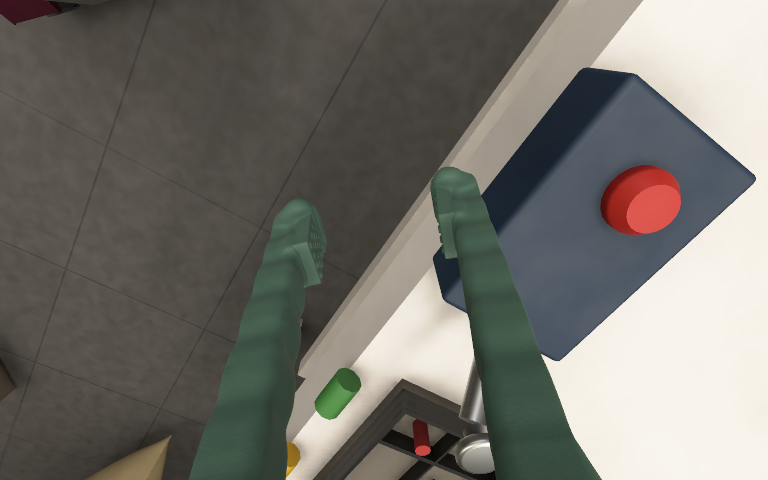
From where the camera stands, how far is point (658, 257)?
20.9cm

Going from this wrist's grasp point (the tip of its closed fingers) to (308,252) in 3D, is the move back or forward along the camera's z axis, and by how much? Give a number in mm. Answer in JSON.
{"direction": "back", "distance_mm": 33}

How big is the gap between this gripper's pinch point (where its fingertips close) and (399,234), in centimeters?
69.6

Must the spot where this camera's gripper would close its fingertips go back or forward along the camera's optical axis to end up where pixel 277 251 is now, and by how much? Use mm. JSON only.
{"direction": "back", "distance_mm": 33}

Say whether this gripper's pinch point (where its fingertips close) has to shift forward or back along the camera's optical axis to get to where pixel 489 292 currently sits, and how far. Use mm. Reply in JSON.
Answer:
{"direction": "back", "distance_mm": 78}

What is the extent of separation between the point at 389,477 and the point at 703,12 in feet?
1.29

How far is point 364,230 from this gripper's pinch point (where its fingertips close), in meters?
1.02

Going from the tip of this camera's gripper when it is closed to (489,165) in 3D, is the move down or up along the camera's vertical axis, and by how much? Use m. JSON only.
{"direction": "up", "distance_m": 0.038}

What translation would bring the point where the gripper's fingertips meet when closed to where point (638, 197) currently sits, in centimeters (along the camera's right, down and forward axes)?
(11.7, -0.7, 0.6)

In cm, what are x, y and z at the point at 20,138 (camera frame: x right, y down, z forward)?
(-96.5, -27.0, 105.6)

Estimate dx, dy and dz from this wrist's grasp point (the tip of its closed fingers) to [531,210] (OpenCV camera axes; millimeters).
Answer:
(76, -2, 23)

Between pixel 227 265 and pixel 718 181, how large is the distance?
123.9 centimetres

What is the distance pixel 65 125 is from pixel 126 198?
0.23m

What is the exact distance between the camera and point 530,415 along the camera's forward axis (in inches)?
2.51

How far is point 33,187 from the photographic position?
1.12m

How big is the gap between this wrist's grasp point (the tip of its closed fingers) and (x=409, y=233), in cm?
69.7

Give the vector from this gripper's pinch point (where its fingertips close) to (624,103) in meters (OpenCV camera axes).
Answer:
(0.108, -0.047, 0.001)

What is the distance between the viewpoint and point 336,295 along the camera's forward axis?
1.30 meters

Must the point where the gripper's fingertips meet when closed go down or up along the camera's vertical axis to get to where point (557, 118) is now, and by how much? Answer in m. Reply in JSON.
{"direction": "up", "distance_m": 0.051}

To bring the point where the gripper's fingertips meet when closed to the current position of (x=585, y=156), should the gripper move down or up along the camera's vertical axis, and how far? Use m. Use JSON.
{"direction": "up", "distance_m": 0.026}
